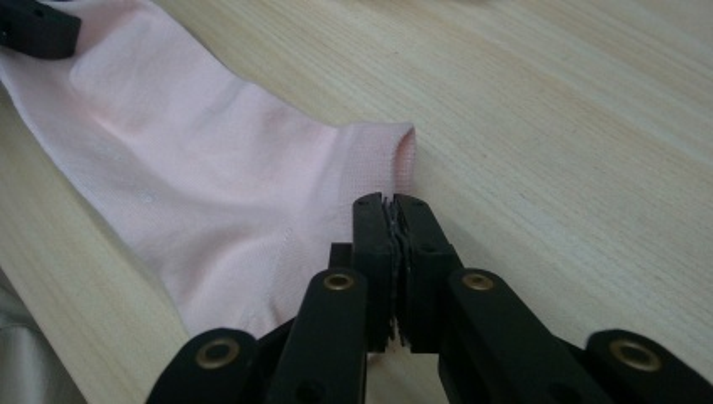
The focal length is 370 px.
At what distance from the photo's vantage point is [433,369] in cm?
10.9

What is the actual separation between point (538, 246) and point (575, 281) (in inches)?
0.57

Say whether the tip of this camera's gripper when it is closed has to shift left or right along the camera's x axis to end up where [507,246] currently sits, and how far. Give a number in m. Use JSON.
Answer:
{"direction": "right", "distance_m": 0.040}

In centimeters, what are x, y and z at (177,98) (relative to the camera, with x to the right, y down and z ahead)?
(-7.2, -4.2, 14.8)

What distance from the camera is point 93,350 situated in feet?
0.406

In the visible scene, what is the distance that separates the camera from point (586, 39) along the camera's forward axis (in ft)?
0.451

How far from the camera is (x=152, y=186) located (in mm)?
120

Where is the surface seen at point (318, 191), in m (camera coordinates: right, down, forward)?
(-0.011, -0.003, 0.108)

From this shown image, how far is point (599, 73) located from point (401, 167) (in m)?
0.092

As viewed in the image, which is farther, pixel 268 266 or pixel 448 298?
pixel 268 266

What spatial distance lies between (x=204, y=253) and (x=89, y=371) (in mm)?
65

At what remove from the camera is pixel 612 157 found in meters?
0.122

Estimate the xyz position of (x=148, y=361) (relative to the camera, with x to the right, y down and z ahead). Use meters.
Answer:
(-0.069, 0.053, 0.120)

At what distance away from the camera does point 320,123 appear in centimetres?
13.7

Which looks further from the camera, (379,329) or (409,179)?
(409,179)

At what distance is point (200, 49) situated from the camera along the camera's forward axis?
153mm

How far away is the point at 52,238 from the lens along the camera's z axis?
0.457ft

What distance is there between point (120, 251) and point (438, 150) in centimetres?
12.2

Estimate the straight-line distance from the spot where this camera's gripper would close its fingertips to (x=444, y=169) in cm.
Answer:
3.3

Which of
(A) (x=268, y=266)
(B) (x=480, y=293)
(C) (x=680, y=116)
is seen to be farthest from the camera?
(C) (x=680, y=116)

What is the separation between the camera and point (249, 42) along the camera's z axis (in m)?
0.157

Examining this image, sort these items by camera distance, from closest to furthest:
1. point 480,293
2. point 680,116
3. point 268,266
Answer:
point 480,293, point 268,266, point 680,116

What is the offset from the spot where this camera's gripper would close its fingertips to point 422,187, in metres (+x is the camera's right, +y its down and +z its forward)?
(0.014, -0.011, 0.015)

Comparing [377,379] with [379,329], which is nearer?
[379,329]

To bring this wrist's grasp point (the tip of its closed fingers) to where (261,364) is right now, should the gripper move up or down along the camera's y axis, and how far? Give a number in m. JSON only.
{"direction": "down", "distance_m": 0.019}

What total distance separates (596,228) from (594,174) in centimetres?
1.9
